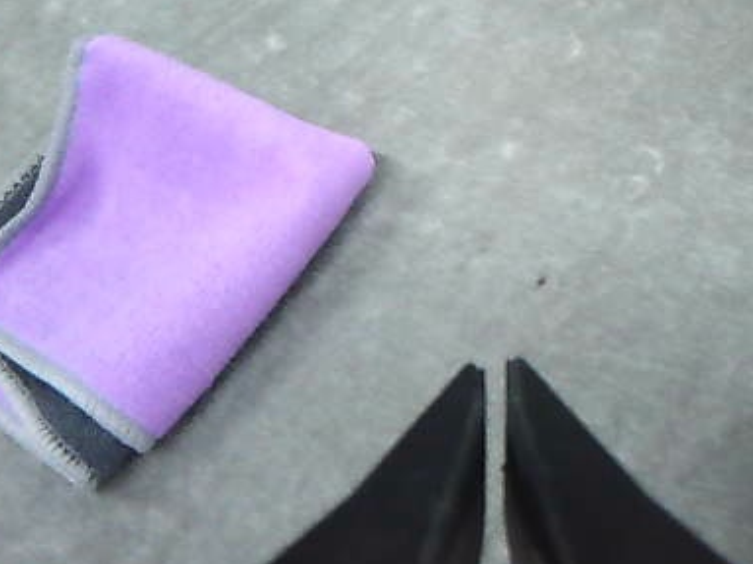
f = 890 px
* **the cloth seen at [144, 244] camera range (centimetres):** 30
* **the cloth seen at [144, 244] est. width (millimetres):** 132
